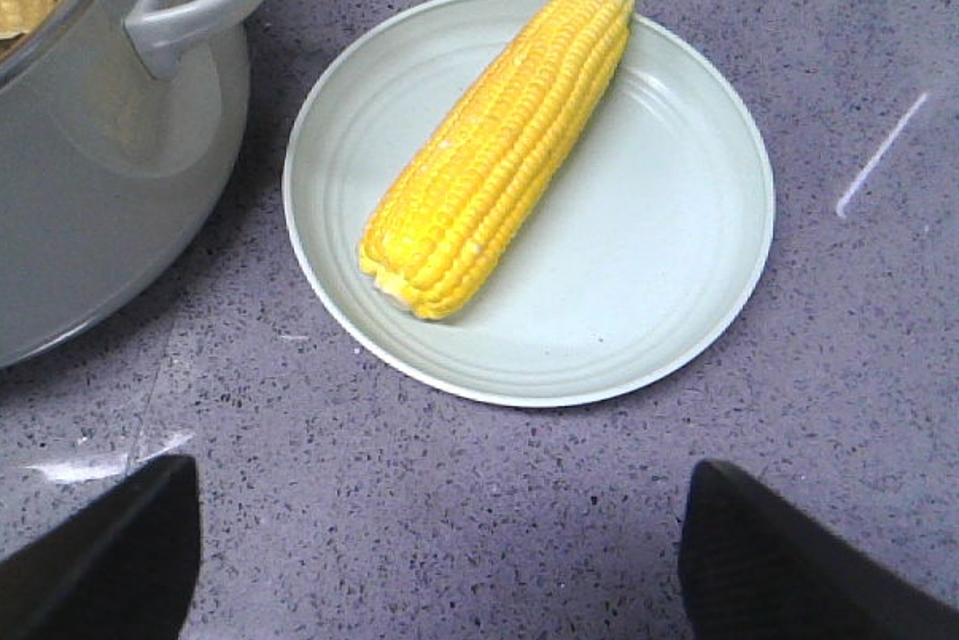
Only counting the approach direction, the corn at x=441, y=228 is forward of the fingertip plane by 18 cm.
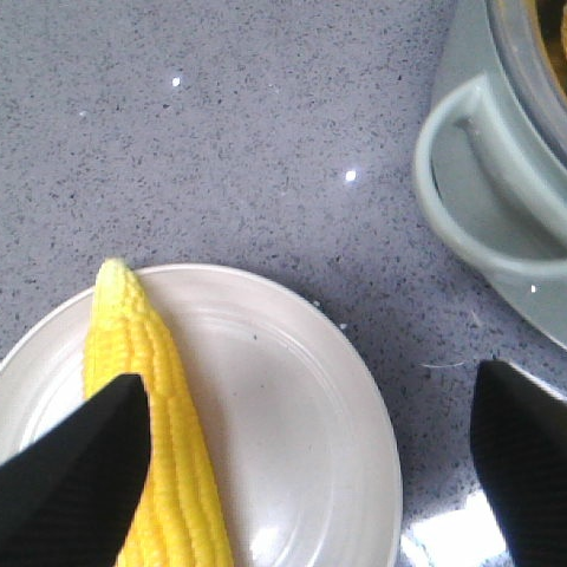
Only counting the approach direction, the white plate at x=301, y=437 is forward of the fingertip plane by 12 cm.
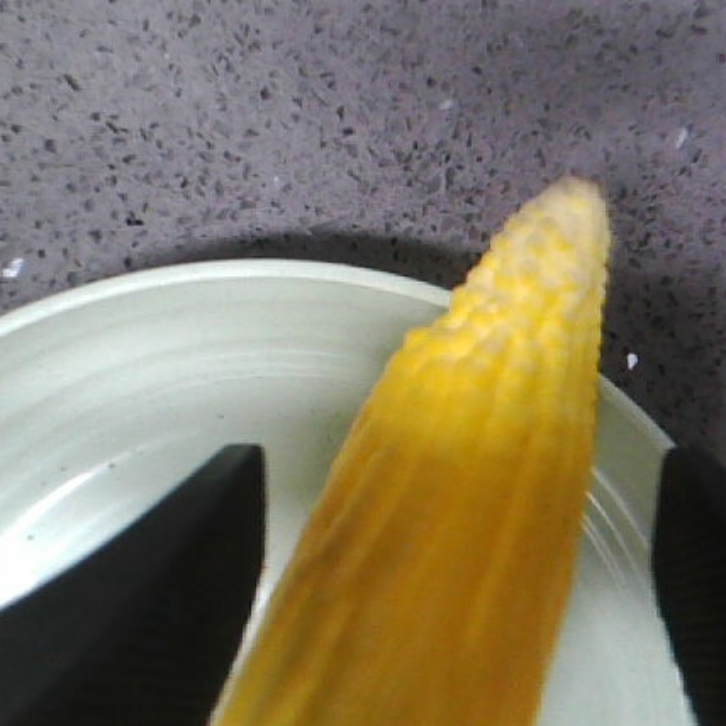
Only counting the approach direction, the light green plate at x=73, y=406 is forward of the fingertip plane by 4 cm.
